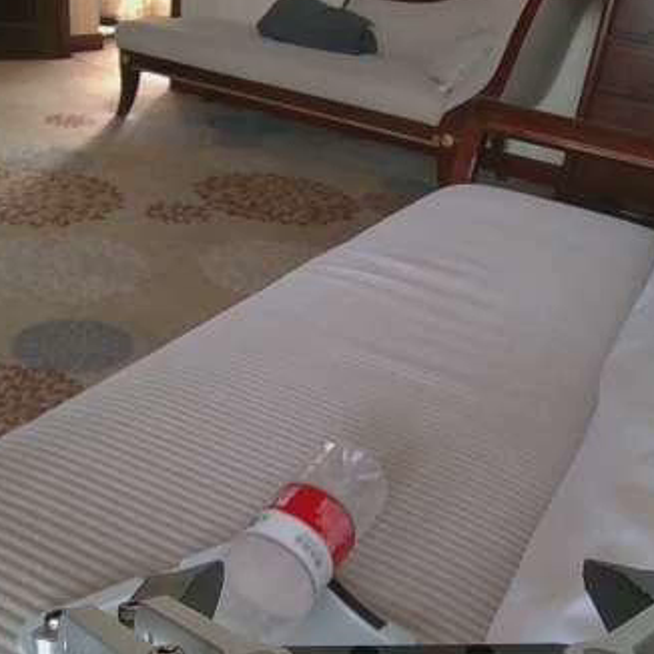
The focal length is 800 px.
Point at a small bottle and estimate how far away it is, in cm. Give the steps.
Position in the image: (285, 556)
Opposite edges: (261, 514), (336, 567)
Size in the image = √((336 − 261)² + (567 − 514)²) = 92 px
Real size ≈ 5.8 cm
Depth = focal length × real size / size in the image = 800 × 5.8 / 92 = 50.4 cm
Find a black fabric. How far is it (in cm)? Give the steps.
Position in the image: (299, 19)
Opposite edges: (269, 9), (371, 32)
Size in the image = √((371 − 269)² + (32 − 9)²) = 105 px
Real size ≈ 43.8 cm
Depth = focal length × real size / size in the image = 800 × 43.8 / 105 = 333.7 cm
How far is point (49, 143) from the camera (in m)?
2.859
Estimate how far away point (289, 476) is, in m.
0.638
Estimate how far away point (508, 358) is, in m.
0.879
